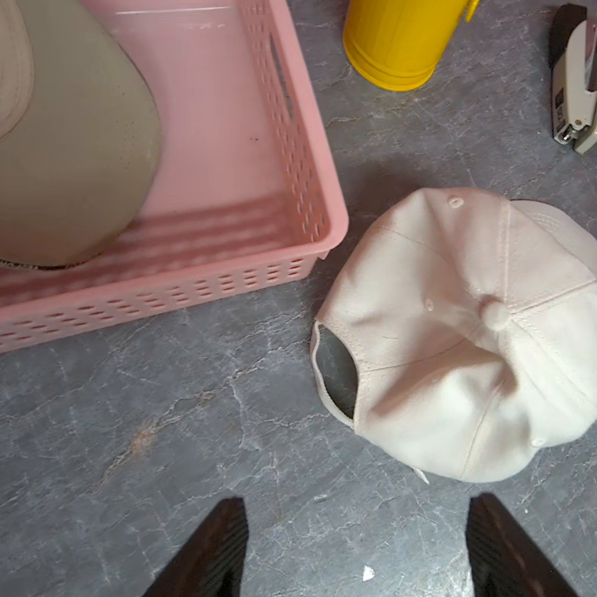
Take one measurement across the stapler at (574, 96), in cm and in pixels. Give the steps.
Physical size ≈ 13.3 cm
Endpoints: (566, 144), (588, 20)
Size in the image = √((588 - 566)² + (144 - 20)²) = 126 px
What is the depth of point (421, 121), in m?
0.356
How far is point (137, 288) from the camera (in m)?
0.198
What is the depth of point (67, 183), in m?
0.244
